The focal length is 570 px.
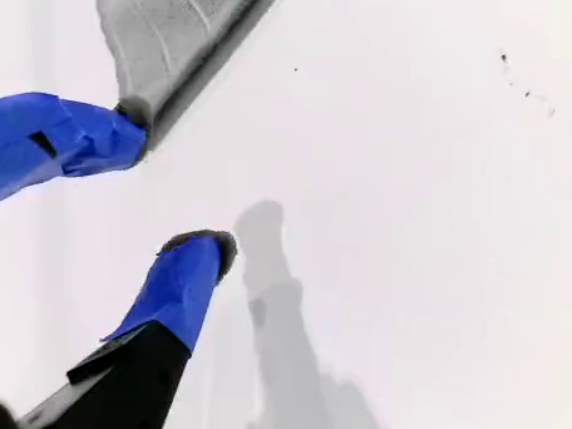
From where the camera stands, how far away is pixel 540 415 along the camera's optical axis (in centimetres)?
10.7

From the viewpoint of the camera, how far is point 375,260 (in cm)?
13.4

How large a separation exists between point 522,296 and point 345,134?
0.057m

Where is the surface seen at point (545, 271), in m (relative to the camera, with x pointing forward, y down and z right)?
(0.108, 0.010, 0.048)

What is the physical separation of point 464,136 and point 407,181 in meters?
0.016

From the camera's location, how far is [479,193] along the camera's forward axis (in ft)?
0.389

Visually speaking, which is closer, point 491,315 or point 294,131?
point 491,315

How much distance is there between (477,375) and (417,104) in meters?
0.059

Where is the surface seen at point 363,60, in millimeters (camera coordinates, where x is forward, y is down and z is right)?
(143, -39, 20)

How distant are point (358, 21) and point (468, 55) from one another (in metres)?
0.035

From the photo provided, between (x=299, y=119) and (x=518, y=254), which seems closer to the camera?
(x=518, y=254)

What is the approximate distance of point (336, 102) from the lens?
0.148 meters

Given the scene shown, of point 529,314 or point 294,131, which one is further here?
point 294,131

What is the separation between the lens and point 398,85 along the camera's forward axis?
13.5cm

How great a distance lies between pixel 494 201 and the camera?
0.381 feet

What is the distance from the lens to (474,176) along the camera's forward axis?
119 millimetres

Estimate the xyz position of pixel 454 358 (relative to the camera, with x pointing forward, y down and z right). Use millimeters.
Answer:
(119, 29, 34)

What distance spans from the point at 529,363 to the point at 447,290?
0.066ft

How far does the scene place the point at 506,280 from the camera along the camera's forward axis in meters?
0.113

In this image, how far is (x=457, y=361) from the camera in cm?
11.8
